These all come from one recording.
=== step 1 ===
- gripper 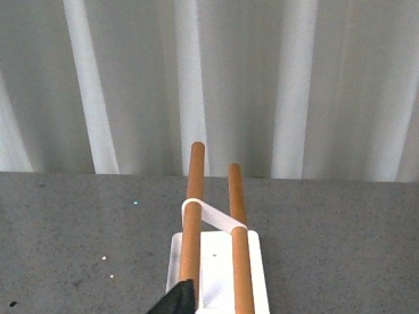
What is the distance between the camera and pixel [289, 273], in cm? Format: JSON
{"result_cm": 52.1}
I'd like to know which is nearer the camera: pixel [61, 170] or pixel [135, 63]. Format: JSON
{"result": "pixel [135, 63]"}
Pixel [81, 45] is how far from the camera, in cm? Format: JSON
{"result_cm": 64.0}
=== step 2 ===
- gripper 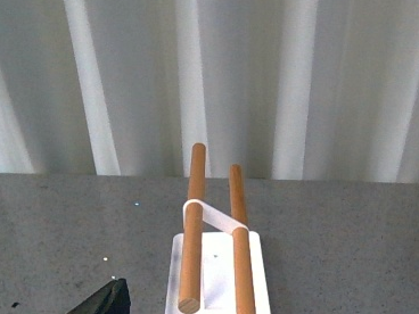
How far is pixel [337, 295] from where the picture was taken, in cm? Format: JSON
{"result_cm": 48.7}
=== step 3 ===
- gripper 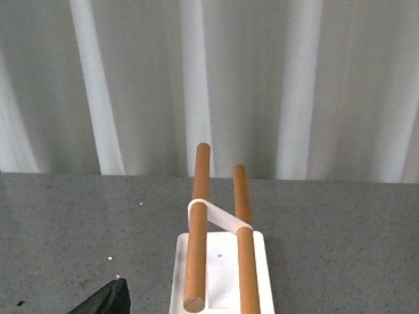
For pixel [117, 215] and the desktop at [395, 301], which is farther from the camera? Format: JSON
{"result": "pixel [117, 215]"}
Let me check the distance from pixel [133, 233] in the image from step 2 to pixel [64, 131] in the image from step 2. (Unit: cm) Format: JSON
{"result_cm": 25.1}
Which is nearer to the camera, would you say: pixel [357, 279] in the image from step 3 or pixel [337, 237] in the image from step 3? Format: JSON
{"result": "pixel [357, 279] in the image from step 3"}
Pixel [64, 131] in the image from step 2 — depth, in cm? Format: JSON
{"result_cm": 76.9}
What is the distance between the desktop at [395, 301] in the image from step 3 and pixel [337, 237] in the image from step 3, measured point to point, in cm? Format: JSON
{"result_cm": 13.0}
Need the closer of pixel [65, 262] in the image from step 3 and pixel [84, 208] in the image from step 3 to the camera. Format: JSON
{"result": "pixel [65, 262] in the image from step 3"}
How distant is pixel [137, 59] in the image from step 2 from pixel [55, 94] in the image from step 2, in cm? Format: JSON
{"result_cm": 15.1}
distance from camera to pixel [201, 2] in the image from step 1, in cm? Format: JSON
{"result_cm": 59.7}
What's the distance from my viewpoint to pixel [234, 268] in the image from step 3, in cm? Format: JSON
{"result_cm": 53.4}
